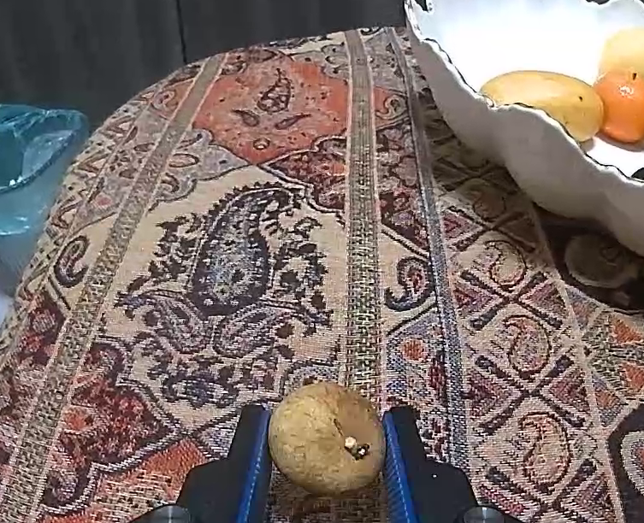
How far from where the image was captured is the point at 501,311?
191 mm

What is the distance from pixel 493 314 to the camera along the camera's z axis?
18.9cm

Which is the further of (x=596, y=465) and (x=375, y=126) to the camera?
(x=375, y=126)

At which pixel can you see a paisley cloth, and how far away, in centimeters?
[245, 238], 21.6 centimeters

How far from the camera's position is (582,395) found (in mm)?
163

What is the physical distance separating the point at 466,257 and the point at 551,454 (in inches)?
3.58

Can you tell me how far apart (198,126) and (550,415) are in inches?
9.17

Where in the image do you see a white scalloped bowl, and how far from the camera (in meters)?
[546, 153], 0.176 meters

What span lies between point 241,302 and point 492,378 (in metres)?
0.093

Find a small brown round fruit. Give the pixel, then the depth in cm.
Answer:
(327, 437), 10.6 cm

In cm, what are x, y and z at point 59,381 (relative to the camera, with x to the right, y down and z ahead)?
(-9.1, 4.1, 16.3)

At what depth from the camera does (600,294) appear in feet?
0.649

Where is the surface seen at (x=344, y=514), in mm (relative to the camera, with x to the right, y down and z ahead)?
(6, 70, 134)

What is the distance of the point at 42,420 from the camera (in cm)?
15.2

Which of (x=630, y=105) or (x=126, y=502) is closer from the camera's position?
(x=126, y=502)

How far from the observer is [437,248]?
0.707 feet

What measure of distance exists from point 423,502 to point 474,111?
0.164 m

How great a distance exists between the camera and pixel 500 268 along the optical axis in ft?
0.681

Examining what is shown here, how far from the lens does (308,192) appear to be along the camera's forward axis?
9.42 inches

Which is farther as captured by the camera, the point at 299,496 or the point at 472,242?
the point at 472,242
